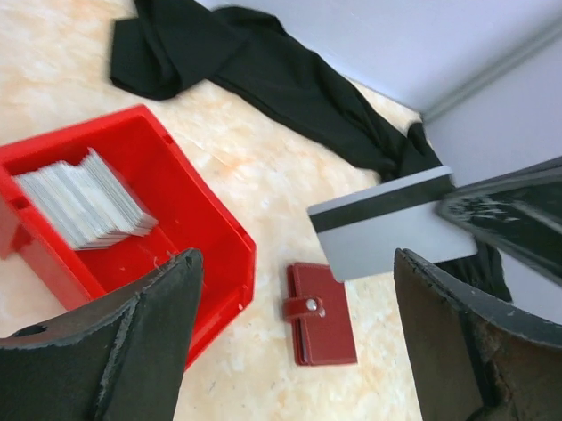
Operator: What camera-frame translation would place the card holder near x=314, y=305 exactly where the glossy bright red plastic bin near x=81, y=274 is (left/right, up/down, forward/back)?
Robot: Left 13.8 cm / up 5.8 cm / back 15.9 cm.
Operator: Moving left or right — which one takes the gripper toward the black cloth near x=183, y=44?
Robot: Left.
Operator: does moving the black cloth near x=183, y=44 to the glossy bright red plastic bin near x=81, y=274 mean bringing it closer to the camera or farther from the camera?
Robot: Closer.
Operator: The black cloth near x=183, y=44 won't move. To reach it, does the glossy bright red plastic bin near x=81, y=274 go up or down in the image?
Robot: Up.
